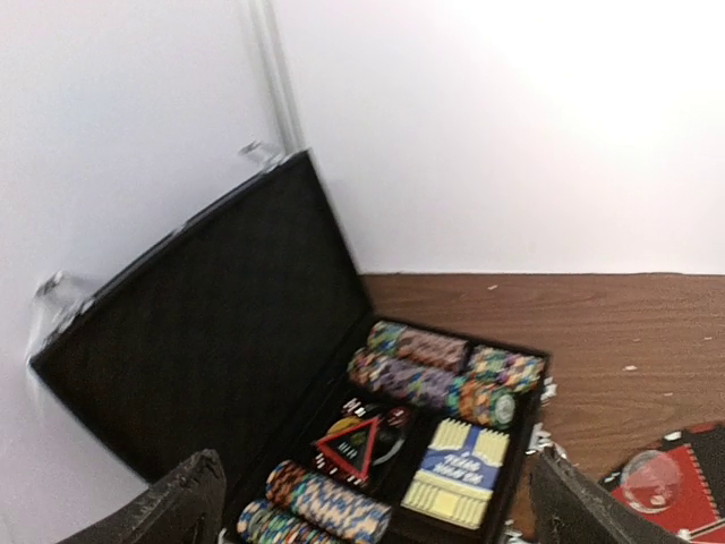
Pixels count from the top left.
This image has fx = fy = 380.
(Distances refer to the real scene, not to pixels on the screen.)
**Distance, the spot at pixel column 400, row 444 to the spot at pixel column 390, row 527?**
Around 7.8 cm, point to point.

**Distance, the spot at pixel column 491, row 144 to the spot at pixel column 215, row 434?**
Around 42.7 cm, point to point.

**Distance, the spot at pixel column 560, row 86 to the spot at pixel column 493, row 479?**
Around 41.5 cm, point to point.

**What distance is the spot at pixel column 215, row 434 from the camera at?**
Maybe 27.1 cm.

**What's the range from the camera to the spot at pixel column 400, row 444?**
32.2 cm, roughly.

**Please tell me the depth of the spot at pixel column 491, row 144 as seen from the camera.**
It's 43.0 cm away.

